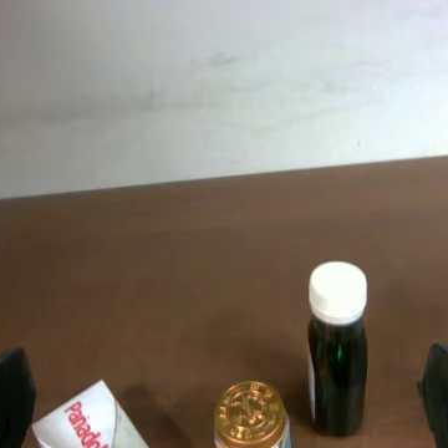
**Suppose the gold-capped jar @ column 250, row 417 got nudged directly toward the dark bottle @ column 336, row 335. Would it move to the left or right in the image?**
Right.

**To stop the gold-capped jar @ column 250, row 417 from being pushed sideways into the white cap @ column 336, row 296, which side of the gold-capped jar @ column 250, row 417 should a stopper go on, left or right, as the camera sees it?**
Right.

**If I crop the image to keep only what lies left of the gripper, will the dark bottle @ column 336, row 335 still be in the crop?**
No.

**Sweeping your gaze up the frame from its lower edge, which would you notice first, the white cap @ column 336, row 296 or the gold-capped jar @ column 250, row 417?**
The gold-capped jar.

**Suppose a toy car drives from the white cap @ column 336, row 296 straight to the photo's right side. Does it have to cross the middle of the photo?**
No.

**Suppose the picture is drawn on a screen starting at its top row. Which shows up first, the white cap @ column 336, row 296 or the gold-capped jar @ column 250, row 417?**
The white cap.

